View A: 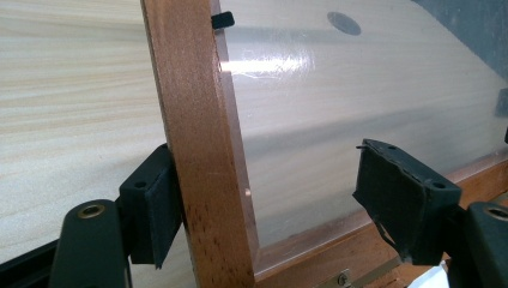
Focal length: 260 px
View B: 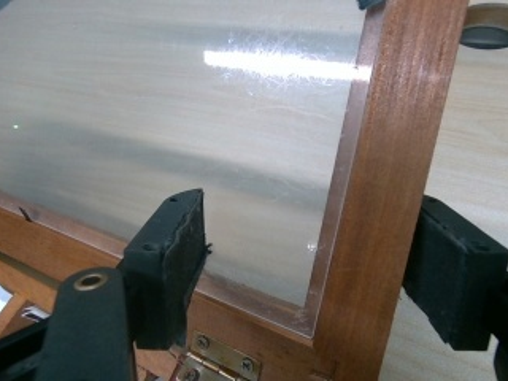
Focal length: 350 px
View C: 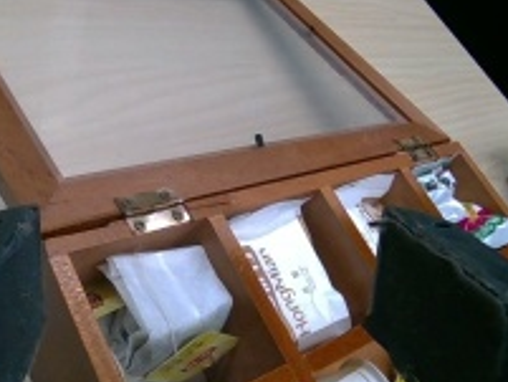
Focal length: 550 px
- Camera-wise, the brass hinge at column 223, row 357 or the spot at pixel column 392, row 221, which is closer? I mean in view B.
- The spot at pixel column 392, row 221, by the look of it.
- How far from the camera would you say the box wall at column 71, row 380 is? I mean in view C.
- Estimated at 15.2 cm.
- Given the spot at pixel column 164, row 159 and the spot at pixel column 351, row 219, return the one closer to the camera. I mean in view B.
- The spot at pixel column 351, row 219 is in front.
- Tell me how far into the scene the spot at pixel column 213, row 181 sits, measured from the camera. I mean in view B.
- The camera is 20.8 cm from the spot at pixel column 213, row 181.
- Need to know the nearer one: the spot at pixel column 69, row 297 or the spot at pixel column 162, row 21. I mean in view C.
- The spot at pixel column 69, row 297 is nearer.
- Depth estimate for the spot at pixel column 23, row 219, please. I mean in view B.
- It's 16.1 cm away.
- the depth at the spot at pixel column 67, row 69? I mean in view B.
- Somewhere near 32.8 cm.
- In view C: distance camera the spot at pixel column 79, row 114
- It's roughly 25.5 cm from the lens.
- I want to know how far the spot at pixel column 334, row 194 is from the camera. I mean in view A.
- Close to 18.2 cm.
